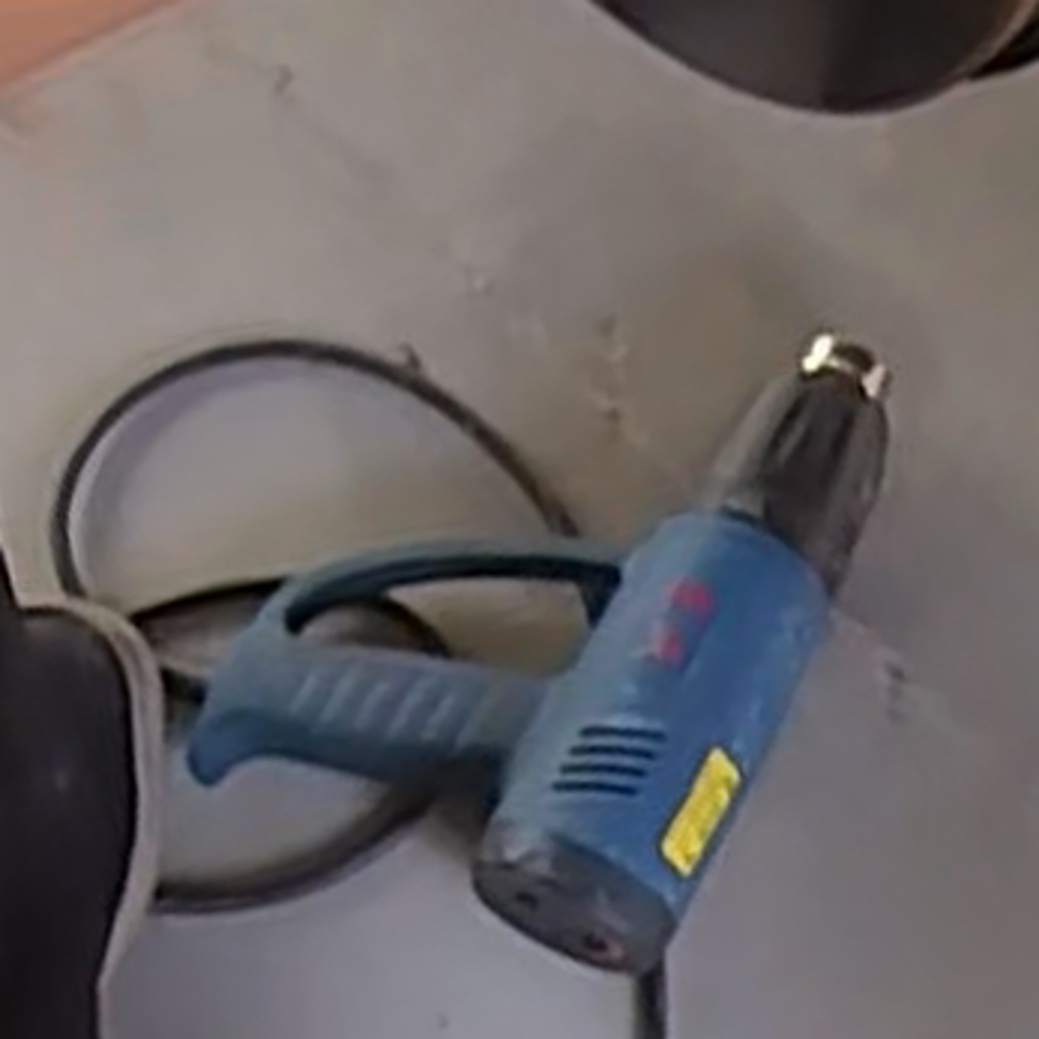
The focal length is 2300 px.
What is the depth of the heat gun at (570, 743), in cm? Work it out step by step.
Edge pixels: (831, 334), (538, 944)
Actual span ≈ 23.9 cm
Apparent span = √((831 − 538)² + (944 − 334)²) = 677 px
Depth = focal length × actual span / apparent span = 2300 × 23.9 / 677 = 81.2 cm
